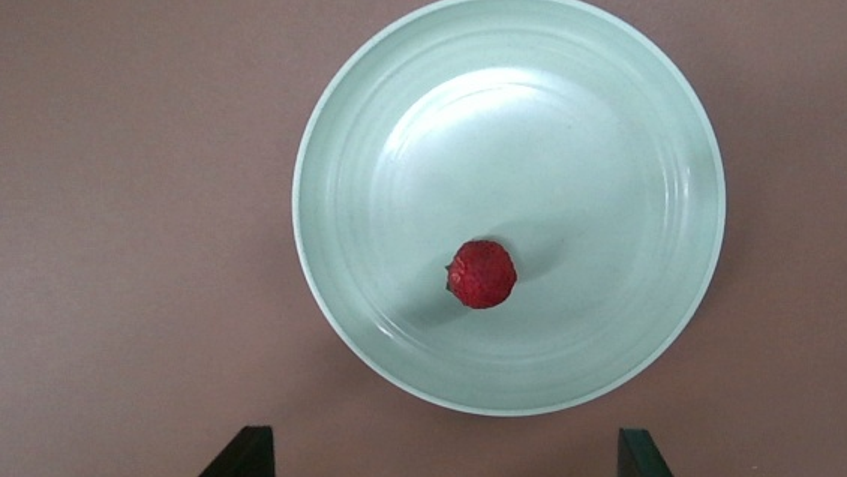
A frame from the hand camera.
When carrying the pale mint-green plate at [517, 117] past obstacles, does the arm need less clearance than with the small red strawberry at [481, 275]?
=> no
Suppose the robot's fingers can barely span the pale mint-green plate at [517, 117]. Would they span the small red strawberry at [481, 275]?
=> yes
